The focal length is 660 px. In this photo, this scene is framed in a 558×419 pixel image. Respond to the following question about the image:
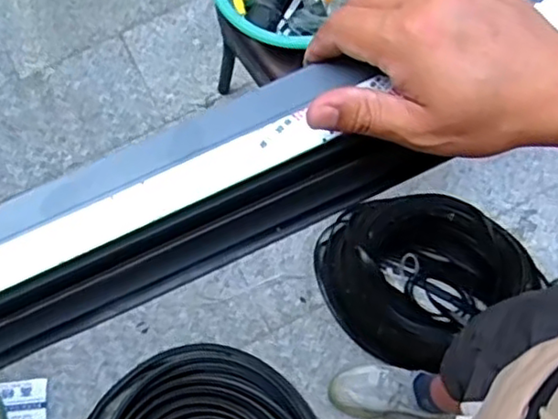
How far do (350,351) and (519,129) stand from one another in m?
1.20

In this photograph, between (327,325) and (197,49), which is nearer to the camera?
(327,325)

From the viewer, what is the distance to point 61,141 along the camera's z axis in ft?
5.61

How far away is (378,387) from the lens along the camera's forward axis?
1394 millimetres

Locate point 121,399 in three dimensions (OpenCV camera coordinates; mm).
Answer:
(-351, 423, 1471)

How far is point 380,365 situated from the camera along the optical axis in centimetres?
147.6

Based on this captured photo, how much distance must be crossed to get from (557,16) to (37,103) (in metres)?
1.57

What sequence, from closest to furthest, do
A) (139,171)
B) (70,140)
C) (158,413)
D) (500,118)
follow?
(500,118), (139,171), (158,413), (70,140)

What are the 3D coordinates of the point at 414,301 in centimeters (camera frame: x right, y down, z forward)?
(31.0, 21.0, 149.9)

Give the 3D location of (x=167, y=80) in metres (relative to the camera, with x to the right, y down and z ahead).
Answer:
(-0.293, -0.341, 1.748)

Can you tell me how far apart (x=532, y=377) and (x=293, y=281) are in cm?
110.7

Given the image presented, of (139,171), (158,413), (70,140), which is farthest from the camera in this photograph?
(70,140)

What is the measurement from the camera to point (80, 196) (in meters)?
0.40

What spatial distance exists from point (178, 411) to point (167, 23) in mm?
1024

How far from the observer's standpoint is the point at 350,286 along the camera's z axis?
4.742 feet

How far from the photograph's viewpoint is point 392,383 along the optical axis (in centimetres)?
138.3

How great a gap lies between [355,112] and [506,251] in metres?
1.20

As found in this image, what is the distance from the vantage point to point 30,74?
1789 millimetres

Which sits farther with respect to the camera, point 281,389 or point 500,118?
point 281,389

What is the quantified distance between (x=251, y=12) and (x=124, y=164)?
831 millimetres

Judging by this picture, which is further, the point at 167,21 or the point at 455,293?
the point at 167,21

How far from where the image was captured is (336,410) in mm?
1469

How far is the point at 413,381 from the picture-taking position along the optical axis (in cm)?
137.0
